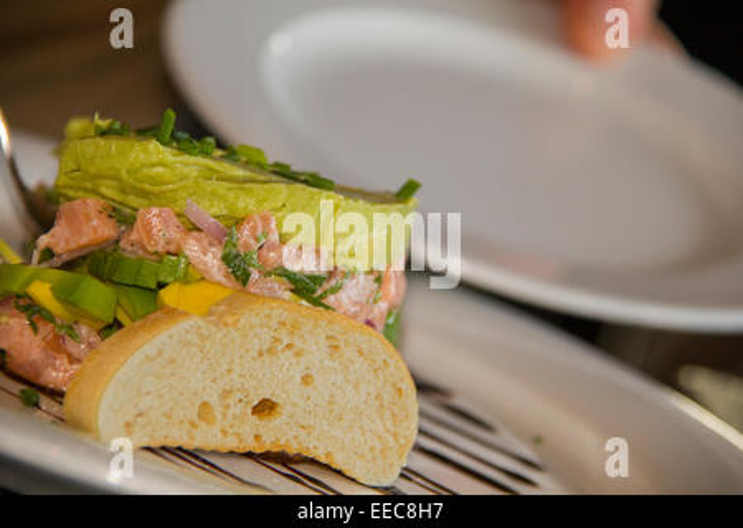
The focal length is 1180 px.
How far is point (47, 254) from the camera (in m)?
0.25
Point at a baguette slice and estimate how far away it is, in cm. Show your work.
Position in the image: (253, 386)
Edges: (78, 373), (415, 400)
Apparent span = √((415 − 78)² + (400 − 373)²) = 338 px
Physical span ≈ 7.0 cm
Distance = focal length × physical span / apparent span = 1180 × 7.0 / 338 = 24.4 cm
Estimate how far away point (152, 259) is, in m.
0.24
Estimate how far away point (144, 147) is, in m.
0.24
